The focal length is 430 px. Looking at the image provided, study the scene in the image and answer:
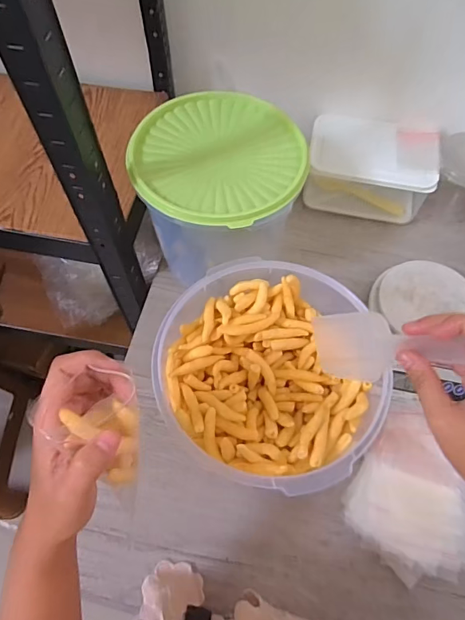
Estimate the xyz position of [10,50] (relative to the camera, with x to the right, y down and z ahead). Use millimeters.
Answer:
(-172, -201, 336)

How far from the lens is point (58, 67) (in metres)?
0.360

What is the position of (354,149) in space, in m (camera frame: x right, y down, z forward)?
(0.186, -0.245, 0.664)

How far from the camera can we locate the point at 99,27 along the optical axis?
0.664 m

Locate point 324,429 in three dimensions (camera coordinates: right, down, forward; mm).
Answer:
(81, 105, 382)

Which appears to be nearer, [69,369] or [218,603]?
[69,369]

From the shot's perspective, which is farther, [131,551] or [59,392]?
[131,551]

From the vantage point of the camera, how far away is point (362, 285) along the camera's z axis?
634mm

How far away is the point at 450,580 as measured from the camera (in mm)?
468

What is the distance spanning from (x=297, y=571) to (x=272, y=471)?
199 millimetres

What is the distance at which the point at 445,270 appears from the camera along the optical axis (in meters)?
0.615

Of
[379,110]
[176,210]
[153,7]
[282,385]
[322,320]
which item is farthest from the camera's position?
[379,110]

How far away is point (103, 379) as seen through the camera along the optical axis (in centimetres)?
28.7

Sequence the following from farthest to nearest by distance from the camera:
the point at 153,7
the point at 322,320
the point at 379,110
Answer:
1. the point at 379,110
2. the point at 153,7
3. the point at 322,320

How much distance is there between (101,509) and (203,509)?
0.377 feet

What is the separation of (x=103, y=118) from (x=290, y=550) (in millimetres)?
650

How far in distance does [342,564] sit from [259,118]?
0.530 metres

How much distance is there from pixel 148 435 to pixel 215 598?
186 millimetres

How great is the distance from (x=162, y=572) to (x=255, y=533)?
10.6cm

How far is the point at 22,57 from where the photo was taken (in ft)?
1.101

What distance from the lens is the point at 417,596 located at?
1.502 feet

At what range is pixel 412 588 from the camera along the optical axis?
18.09 inches
